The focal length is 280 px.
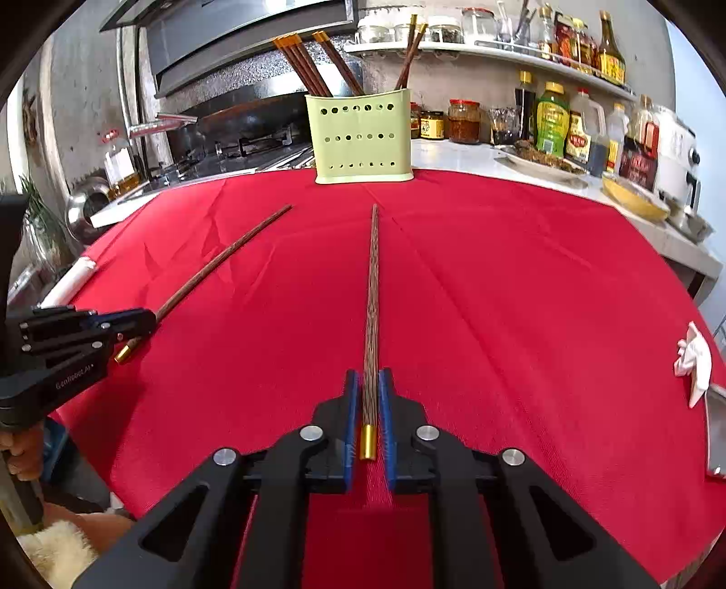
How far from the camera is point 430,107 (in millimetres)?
657

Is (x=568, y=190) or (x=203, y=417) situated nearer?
(x=203, y=417)

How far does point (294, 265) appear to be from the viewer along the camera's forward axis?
0.219 meters

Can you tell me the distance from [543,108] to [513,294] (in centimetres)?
74.9

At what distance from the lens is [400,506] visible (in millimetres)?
92

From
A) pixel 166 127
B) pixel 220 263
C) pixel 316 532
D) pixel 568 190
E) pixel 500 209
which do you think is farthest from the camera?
pixel 166 127

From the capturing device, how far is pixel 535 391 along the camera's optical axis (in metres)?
0.124

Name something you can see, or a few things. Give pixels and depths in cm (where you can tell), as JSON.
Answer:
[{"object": "holder", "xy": [363, 136], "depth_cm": 32.4}, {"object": "white counter", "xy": [477, 159], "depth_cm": 50.2}, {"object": "yellow bowl", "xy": [635, 197]}]

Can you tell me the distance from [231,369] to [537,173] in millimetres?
563

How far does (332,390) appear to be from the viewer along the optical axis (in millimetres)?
136

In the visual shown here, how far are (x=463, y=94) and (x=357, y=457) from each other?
2.935ft

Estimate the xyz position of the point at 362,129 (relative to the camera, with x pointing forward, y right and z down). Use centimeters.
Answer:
(31.7, -0.5, -24.1)

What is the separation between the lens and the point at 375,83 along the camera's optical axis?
0.641m

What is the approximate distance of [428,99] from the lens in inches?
25.28

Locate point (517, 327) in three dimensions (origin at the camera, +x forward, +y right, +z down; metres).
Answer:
(0.157, 0.094, 0.011)

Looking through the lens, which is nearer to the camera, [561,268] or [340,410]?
[340,410]

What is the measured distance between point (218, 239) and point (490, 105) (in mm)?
807

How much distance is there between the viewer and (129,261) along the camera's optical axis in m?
0.272
